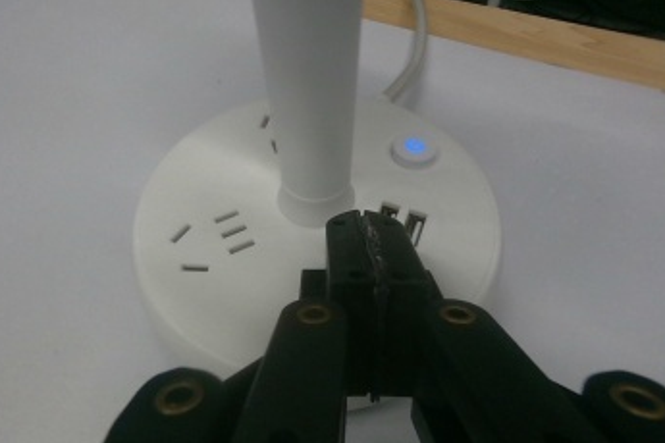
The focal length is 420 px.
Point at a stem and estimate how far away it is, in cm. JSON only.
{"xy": [313, 91], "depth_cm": 9.3}
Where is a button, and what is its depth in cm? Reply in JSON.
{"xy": [413, 147], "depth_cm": 14.7}
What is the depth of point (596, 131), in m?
0.201
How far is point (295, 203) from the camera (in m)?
0.126
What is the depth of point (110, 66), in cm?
23.7
